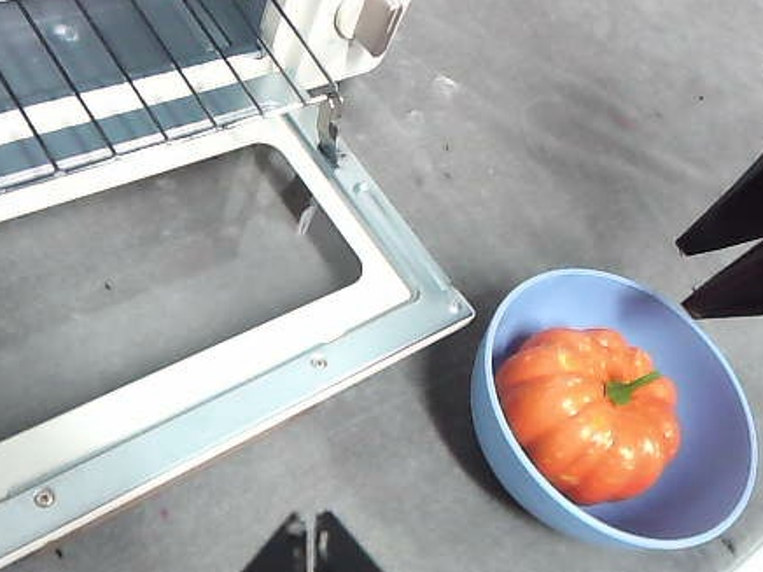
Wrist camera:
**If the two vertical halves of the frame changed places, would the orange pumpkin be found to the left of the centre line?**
Yes

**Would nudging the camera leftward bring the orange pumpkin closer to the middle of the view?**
No

